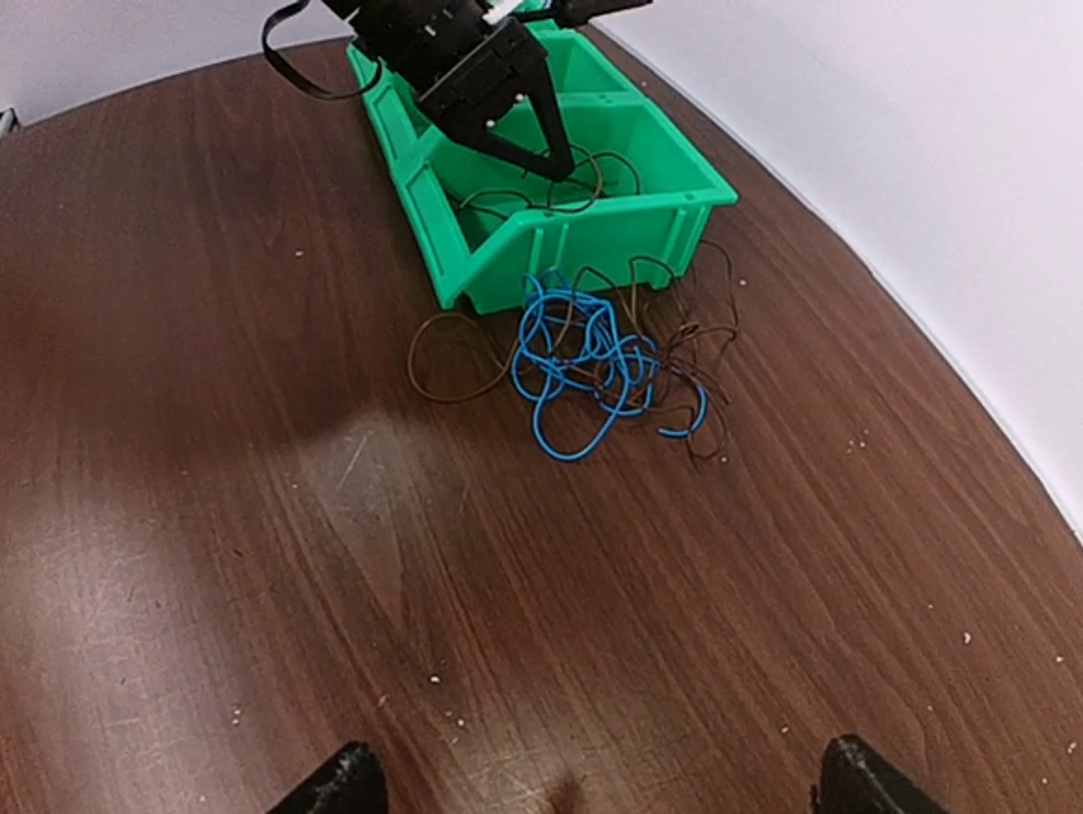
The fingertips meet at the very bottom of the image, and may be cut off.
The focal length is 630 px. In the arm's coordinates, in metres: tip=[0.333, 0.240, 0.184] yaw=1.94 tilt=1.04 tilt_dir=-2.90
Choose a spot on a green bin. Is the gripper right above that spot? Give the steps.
Green bin: pixel (482, 246)
Going straight down, the gripper lands at: (516, 811)
Gap right in the image ≈ -0.037 m
Gap up in the image ≈ 0.258 m
Image right, in the arm's axes = (cos(yaw), sin(yaw)) = (cos(1.94), sin(1.94)) = (-0.361, 0.933)
Image up, in the arm's axes = (-sin(yaw), cos(yaw)) = (-0.933, -0.361)
Move = gap right × image right + gap up × image up = -0.037 × (-0.361, 0.933) + 0.258 × (-0.933, -0.361) = (-0.227, -0.128) m
Target = tip + move = (0.333, 0.240) + (-0.227, -0.128) = (0.106, 0.112) m
Length of the move = √((-0.227)² + (-0.128)²) = 0.261 m
Lined up (within 0.02 m)? 0.261 ≥ 0.02, so no
